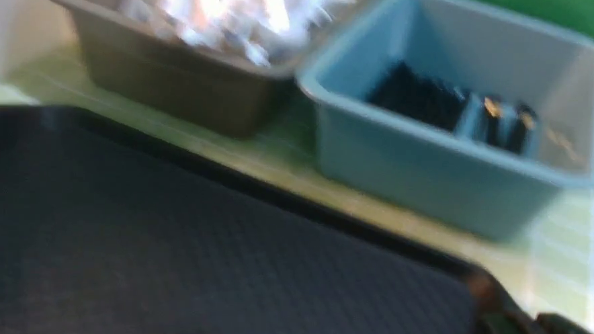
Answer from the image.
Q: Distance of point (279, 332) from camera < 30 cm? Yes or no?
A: no
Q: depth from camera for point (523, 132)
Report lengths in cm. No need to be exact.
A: Depth: 61 cm.
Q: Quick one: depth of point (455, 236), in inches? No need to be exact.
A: It's 19 in away.
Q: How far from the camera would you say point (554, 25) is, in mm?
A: I'd say 641 mm.
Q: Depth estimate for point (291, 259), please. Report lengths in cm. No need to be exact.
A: Roughly 42 cm.
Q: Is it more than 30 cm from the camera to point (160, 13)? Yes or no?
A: yes
